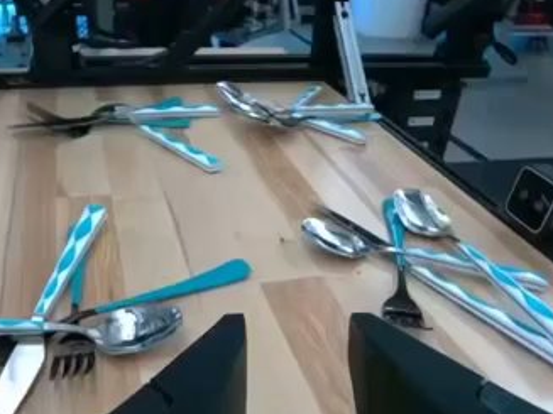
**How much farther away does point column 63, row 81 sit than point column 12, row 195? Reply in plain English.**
251 millimetres farther.

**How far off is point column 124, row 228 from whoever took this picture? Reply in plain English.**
Approximately 415 millimetres.

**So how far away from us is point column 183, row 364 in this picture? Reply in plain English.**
The camera is 79 millimetres from point column 183, row 364.

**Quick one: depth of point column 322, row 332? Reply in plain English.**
It's about 335 millimetres away.

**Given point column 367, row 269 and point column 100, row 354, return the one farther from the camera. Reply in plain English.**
Point column 367, row 269 lies farther out.

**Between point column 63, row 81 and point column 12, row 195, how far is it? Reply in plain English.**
My estimate is 297 millimetres.

